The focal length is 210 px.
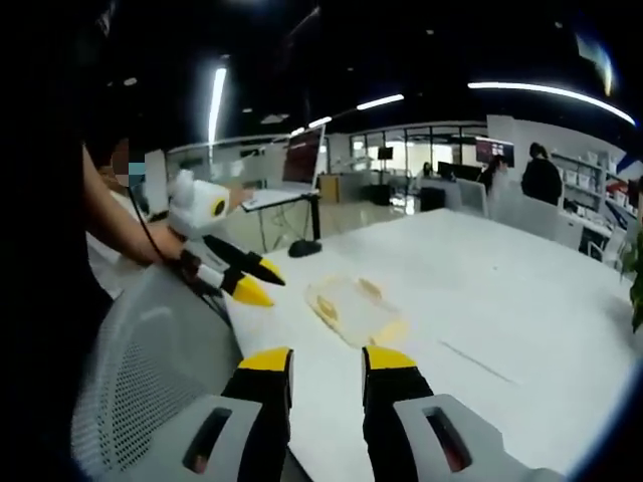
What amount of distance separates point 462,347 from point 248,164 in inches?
219.40

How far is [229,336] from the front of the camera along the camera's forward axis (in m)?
0.317

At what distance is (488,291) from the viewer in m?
0.357

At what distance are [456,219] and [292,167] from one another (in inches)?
32.31

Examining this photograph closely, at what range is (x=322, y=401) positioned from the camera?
20.6 cm

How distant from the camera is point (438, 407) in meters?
0.050

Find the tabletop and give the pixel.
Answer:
(502,321)

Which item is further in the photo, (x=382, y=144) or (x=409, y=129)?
(x=382, y=144)

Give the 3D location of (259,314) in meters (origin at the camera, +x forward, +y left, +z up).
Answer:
(0.363, 0.120, -0.123)

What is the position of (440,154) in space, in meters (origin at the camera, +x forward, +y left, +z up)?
(4.508, -2.958, 2.406)

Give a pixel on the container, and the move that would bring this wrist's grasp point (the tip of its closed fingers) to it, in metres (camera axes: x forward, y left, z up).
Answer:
[352,306], offset (0.247, -0.037, -0.052)

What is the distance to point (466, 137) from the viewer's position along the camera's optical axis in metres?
3.922

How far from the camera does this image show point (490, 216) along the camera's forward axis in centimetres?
162.1

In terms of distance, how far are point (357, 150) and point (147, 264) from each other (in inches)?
237.38

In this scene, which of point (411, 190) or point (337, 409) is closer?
point (337, 409)

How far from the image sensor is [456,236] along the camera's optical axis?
0.684 metres

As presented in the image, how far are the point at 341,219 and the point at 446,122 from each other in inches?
150.74

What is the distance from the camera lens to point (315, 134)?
706mm

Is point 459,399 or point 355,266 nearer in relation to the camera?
point 459,399
